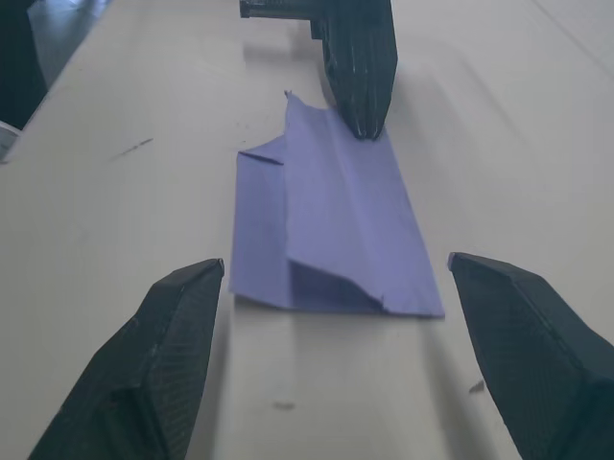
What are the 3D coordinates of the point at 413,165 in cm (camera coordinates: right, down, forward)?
(5.1, -3.0, 18.1)

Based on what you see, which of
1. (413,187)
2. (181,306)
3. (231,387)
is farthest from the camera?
(413,187)

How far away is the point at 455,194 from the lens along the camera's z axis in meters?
0.175

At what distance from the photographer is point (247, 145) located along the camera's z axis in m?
0.168

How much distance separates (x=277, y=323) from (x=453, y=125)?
0.157 meters

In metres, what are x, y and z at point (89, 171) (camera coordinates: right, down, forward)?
(-0.085, -0.022, 0.146)

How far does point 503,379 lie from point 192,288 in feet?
0.221

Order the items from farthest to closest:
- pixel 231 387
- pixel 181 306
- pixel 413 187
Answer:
pixel 413 187
pixel 231 387
pixel 181 306

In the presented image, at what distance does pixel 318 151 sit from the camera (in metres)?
0.169

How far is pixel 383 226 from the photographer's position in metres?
0.150

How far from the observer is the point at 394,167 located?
6.99 inches

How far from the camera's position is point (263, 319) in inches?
4.72

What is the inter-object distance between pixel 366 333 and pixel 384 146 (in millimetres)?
100

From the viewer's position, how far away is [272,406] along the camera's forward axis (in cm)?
10.5

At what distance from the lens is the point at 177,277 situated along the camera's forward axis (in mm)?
85

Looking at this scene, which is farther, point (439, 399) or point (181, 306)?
point (439, 399)

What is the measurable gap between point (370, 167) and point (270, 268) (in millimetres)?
74

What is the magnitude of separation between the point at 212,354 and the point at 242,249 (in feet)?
0.124

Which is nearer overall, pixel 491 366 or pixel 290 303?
pixel 491 366

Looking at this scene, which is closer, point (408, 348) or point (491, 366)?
point (491, 366)

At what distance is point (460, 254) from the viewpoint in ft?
0.334

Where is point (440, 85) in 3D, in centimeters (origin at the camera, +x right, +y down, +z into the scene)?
(8.4, -8.9, 23.4)
